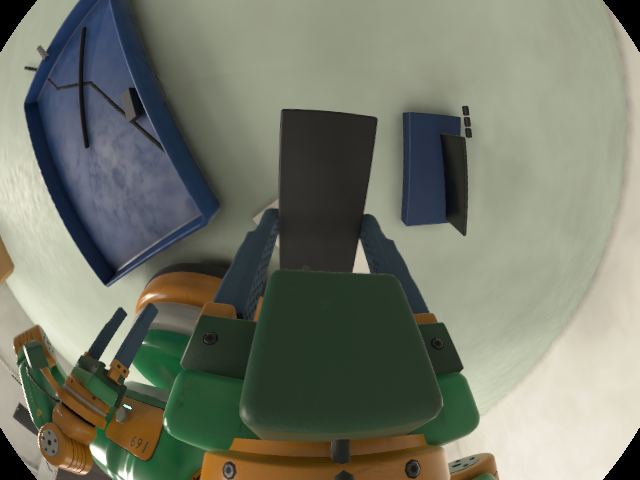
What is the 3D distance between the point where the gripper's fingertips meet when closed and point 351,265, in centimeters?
4.4

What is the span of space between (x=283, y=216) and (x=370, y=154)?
0.072 m

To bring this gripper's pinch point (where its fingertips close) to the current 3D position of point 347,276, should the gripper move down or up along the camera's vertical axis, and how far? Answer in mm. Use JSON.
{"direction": "down", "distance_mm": 23}

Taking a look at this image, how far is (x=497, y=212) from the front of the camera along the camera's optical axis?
14.23 inches

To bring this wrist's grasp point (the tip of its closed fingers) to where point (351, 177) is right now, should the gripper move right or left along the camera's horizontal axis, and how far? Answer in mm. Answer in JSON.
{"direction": "right", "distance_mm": 20}

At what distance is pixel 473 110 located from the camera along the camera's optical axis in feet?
0.880

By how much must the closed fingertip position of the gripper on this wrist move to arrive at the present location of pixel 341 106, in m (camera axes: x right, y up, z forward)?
(0.031, 0.176, 0.112)

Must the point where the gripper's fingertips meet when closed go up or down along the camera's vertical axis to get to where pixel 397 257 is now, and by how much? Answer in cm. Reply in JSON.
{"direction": "down", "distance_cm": 2.4}

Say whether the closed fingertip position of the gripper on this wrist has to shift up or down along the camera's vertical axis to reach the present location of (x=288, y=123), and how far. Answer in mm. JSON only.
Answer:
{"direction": "up", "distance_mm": 56}

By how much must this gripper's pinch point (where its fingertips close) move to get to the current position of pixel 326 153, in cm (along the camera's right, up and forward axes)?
(0.4, 3.9, -3.6)

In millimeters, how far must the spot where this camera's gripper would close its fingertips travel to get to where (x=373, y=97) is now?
231

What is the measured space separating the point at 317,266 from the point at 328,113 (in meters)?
0.112

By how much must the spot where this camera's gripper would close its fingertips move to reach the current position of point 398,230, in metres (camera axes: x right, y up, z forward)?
(0.139, 0.002, 0.212)

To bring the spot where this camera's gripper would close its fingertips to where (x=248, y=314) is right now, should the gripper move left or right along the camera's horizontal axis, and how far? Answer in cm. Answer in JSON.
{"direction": "left", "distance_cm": 2.9}

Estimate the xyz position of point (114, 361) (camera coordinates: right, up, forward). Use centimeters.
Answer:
(-22.1, -13.1, 14.1)

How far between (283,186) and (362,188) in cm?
5.2

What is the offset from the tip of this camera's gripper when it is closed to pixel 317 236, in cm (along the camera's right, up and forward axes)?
(-0.2, -1.2, -0.6)

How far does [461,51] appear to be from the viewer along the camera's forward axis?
217mm

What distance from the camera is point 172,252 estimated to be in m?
0.398

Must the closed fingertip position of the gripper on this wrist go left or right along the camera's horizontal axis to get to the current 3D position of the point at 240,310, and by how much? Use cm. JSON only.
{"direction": "left", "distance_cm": 3.0}
